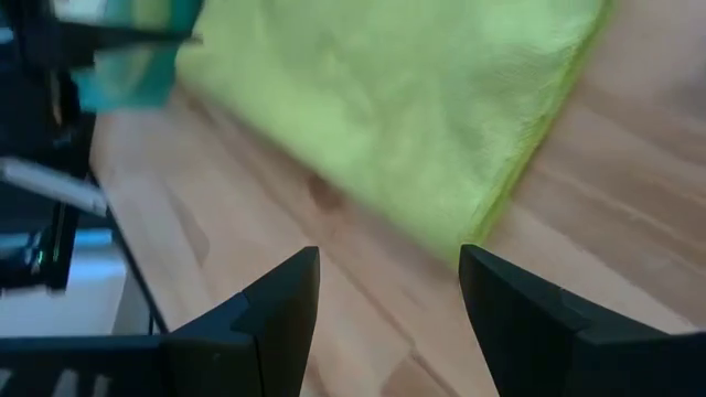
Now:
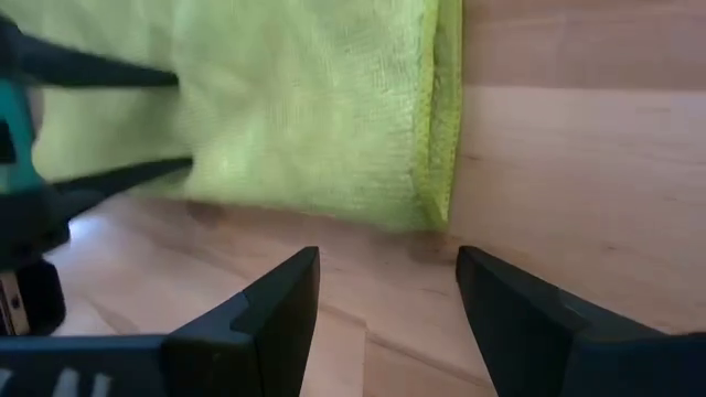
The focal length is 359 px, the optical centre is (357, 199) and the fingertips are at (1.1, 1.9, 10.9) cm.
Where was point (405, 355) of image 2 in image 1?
[434, 380]
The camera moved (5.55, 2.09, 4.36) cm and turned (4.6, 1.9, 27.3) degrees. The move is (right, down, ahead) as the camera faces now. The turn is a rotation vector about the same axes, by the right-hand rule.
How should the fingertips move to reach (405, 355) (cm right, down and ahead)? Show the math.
In image 1: (434, 380)
Lens distortion: small
With the camera's turn undone = (434, 380) rotated by (-4.6, -1.9, -27.3) degrees = (508, 359)
Disparity in x = 508 - 405 = 103 px
Pixels from centre = 508 - 357 = 151 px
Depth = (focal length × move right - pixels from centre × move ahead) / disparity = (359 × 5.55 - 151 × 4.36) / 103 = (1992.45 - 658.36) / 103 = 1334.09 / 103 = 13.0 cm
Right of the camera = (x - centre x) × depth / focal length = (405 - 357) × 13.0 / 359 = 1.7 cm
Down from the camera = (y - centre y) × depth / focal length = (355 - 199) × 13.0 / 359 = 5.6 cm
From the fingertips = (right, down, depth) - fingertips = (1.7, 5.6, 13.0) - (1.1, 1.9, 10.9) = (0.6, 3.7, 2.1) cm
Between the fingers? no
